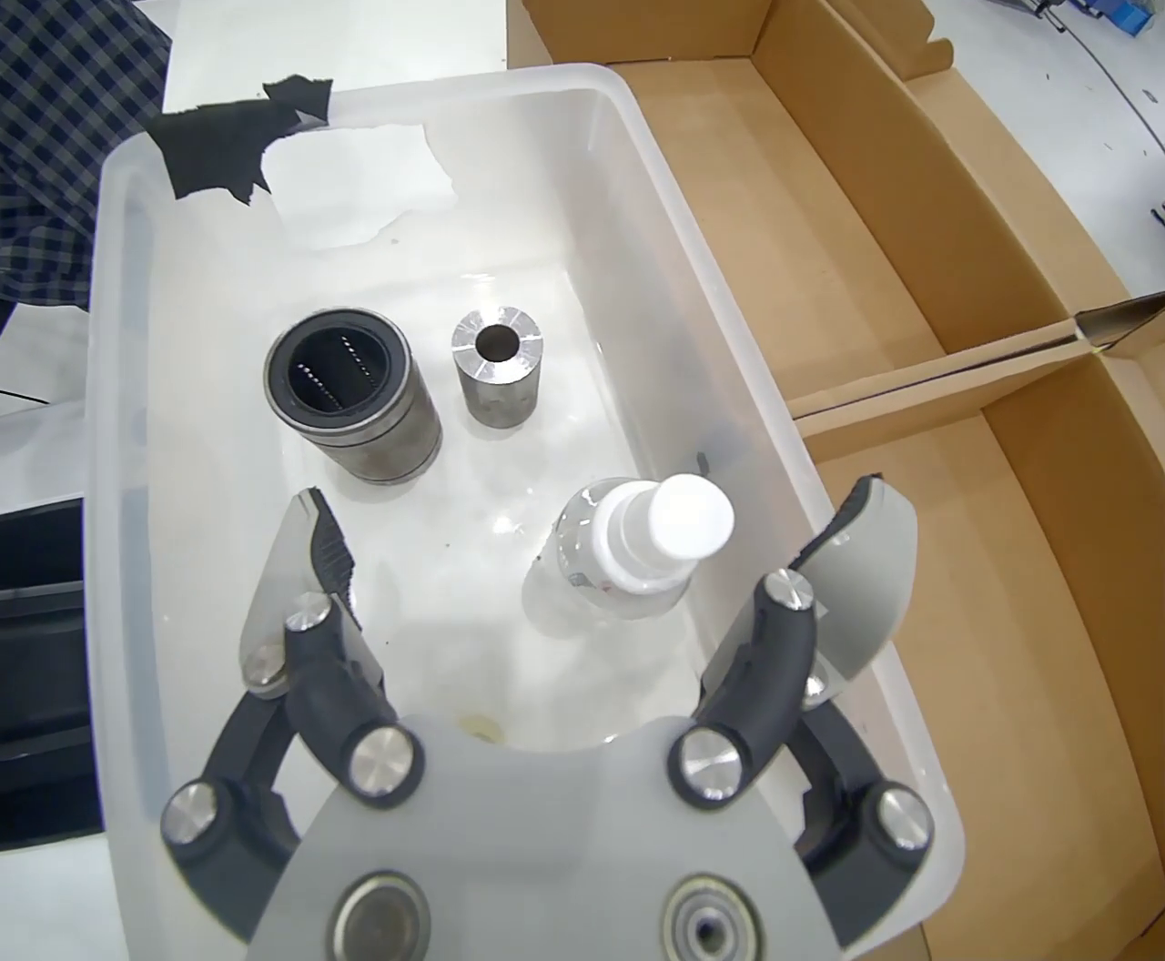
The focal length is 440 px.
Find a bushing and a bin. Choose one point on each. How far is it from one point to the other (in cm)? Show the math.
Bushing: pixel (498, 367), depth ≈ 17.7 cm
Bin: pixel (117, 440), depth ≈ 11.8 cm
Gap in the image plane ≈ 10.4 cm
Depth gap = 17.7 - 11.8 = 5.9 cm
Straight-line distance = sqrt(gap in the image plane^2 + depth gap^2) = sqrt(10.4^2 + 5.9^2) = 12.0 cm
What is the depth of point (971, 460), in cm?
23.9
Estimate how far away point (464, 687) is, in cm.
18.7
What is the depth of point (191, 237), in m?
0.168
